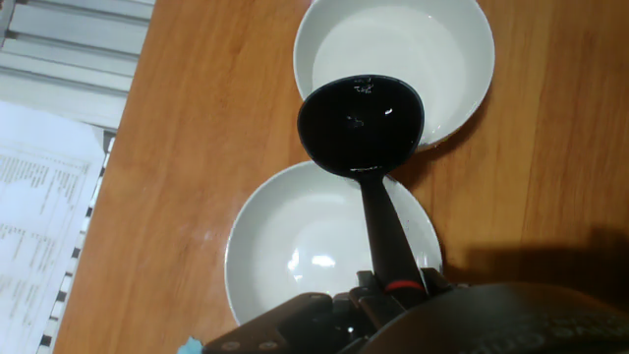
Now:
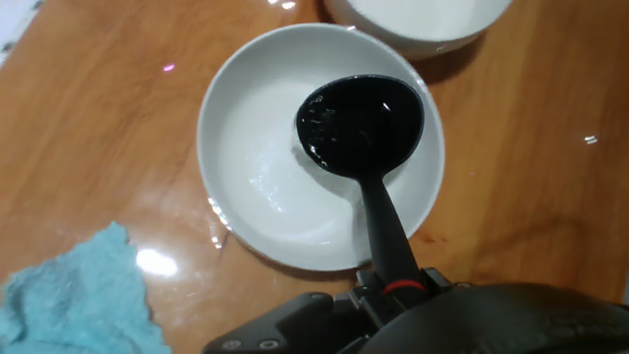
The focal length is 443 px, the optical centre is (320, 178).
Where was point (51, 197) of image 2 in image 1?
[141, 326]
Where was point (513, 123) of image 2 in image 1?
[534, 176]
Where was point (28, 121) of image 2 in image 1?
[114, 269]
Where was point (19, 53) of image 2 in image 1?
[97, 216]
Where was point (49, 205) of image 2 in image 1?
[141, 333]
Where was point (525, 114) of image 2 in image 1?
[546, 163]
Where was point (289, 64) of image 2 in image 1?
[296, 188]
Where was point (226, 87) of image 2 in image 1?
[244, 230]
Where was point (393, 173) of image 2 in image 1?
hidden
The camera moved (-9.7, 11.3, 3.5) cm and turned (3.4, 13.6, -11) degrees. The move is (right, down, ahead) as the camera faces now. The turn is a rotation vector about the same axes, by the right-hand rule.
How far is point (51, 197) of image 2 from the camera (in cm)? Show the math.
In image 1: (141, 326)
Lens distortion: small
Without the rotation = (141, 326) rotated by (-3.4, -13.6, 11) degrees = (-37, 326)
Disparity in y = 326 - 197 = 129 px
Pixels from centre = 326 - 178 = 148 px
Depth = (focal length * move down - pixels from centre * move ahead) / disparity = (443 * 11.3 - 148 * 3.5) / 129 = (5005.9 - 518) / 129 = 4487.9 / 129 = 34.8 cm
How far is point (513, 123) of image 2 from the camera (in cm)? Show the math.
In image 1: (534, 176)
Lens distortion: small
Without the rotation = (534, 176) rotated by (-3.4, -13.6, 11) degrees = (411, 230)
Disparity in y = 230 - 123 = 107 px
Pixels from centre = 230 - 178 = 52 px
Depth = (focal length * move down - pixels from centre * move ahead) / disparity = (443 * 11.3 - 52 * 3.5) / 107 = (5005.9 - 182) / 107 = 4823.9 / 107 = 45.1 cm
